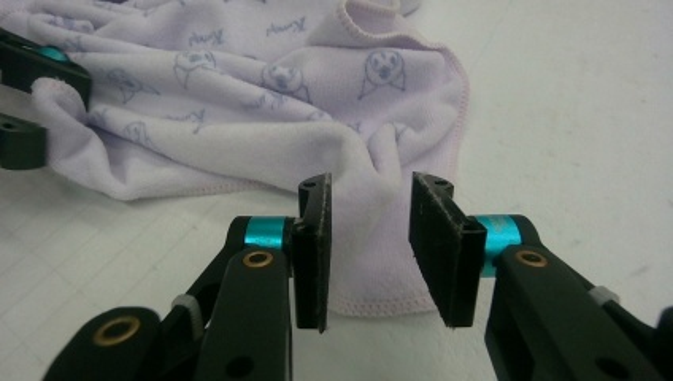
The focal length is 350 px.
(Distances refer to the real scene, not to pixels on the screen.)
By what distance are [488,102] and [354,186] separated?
127mm

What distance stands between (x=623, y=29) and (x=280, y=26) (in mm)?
243

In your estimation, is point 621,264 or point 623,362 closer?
point 623,362

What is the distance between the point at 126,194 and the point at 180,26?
0.11 metres

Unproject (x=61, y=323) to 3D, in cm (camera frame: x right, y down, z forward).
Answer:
(-11.1, 5.3, 13.8)

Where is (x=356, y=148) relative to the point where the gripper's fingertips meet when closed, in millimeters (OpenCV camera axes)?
(-1, -25, 19)

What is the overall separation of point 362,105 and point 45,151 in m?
0.15

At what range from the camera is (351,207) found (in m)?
0.12

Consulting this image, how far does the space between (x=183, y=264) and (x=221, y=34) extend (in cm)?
14.2

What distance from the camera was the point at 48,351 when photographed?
0.13 meters

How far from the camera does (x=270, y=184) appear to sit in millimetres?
176

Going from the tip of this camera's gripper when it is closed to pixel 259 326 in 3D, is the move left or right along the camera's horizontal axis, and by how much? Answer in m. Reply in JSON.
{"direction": "left", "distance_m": 0.021}

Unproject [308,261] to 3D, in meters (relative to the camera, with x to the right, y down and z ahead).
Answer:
(-0.006, 0.015, 0.074)

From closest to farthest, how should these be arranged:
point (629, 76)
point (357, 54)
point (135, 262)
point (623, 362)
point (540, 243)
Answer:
point (623, 362), point (540, 243), point (135, 262), point (357, 54), point (629, 76)

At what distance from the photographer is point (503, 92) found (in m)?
0.21

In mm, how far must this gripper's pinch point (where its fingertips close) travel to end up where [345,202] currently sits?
12

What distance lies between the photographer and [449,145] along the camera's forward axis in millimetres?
176

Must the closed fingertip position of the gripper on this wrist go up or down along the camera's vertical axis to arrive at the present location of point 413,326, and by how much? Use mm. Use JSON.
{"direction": "down", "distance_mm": 42}

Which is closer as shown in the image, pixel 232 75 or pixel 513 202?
pixel 513 202

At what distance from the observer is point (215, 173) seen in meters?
0.17

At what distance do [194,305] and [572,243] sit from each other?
14.9cm

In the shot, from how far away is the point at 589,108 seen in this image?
0.640 ft

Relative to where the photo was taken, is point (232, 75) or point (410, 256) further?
point (232, 75)

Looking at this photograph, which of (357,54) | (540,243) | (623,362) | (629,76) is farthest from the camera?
(629,76)

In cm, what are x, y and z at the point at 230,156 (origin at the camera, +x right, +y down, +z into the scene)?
(-4.7, -1.6, 15.6)

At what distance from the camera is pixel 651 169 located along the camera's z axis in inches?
6.52

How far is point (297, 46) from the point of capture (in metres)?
0.20
